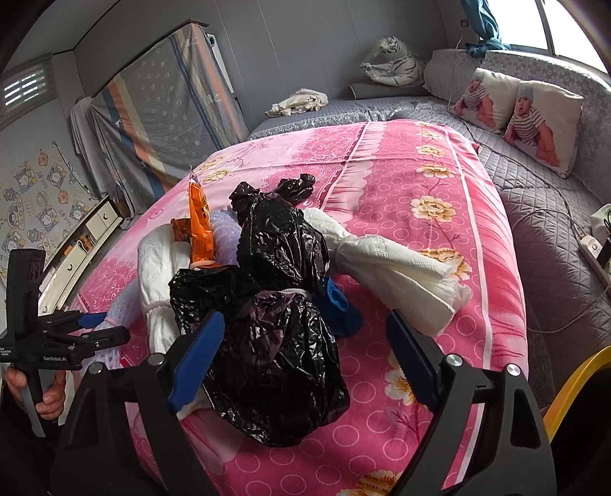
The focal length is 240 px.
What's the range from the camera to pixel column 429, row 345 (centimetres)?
Approx. 7.7 centimetres.
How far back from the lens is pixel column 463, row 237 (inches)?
Approx. 7.1 inches.
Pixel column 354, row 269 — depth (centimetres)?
Approx. 15.6 centimetres.
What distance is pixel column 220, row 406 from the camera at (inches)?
Approx. 3.9 inches.
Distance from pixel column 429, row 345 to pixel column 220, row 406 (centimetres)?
Approx. 10.7 centimetres.
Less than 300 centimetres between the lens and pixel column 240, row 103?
Yes.
